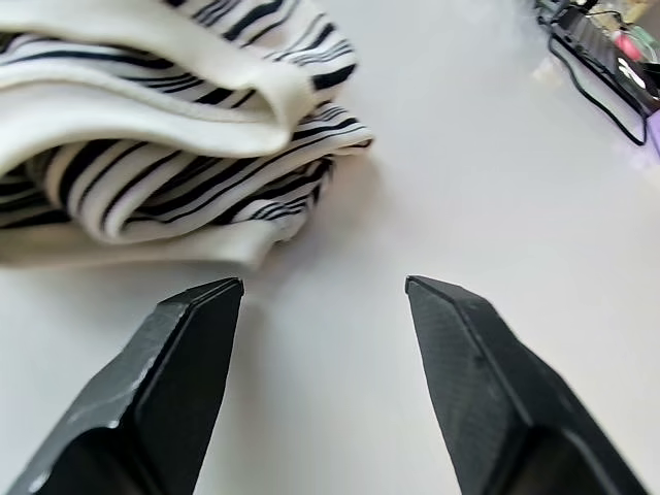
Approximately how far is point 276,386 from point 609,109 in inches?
20.33

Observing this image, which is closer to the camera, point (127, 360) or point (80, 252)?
point (127, 360)

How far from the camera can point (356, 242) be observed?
0.434 feet

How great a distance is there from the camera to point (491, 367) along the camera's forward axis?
0.056 metres

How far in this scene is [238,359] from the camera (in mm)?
99

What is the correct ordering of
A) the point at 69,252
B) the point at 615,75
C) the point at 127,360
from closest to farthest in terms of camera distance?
the point at 127,360, the point at 69,252, the point at 615,75

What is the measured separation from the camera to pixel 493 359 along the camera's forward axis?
2.22 inches

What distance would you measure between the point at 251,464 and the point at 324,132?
0.120 metres

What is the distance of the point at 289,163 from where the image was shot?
0.390ft

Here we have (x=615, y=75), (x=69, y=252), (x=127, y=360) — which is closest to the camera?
(x=127, y=360)

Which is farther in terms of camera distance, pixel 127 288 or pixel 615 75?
pixel 615 75

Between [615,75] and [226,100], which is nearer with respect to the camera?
[226,100]

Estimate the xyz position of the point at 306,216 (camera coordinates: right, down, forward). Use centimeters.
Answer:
(-0.9, -2.0, 12.3)

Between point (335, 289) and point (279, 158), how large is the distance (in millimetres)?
54

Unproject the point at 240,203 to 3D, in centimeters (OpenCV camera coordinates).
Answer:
(-3.0, -2.1, 10.7)

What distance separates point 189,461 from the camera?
66mm

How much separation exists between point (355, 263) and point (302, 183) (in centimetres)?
3.9

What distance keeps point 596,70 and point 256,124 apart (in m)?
0.582

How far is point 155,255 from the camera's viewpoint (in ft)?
0.303

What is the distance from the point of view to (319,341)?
10.9 cm

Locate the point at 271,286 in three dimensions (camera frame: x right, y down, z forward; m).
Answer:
(-0.020, 0.007, 0.110)

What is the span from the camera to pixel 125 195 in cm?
8.7
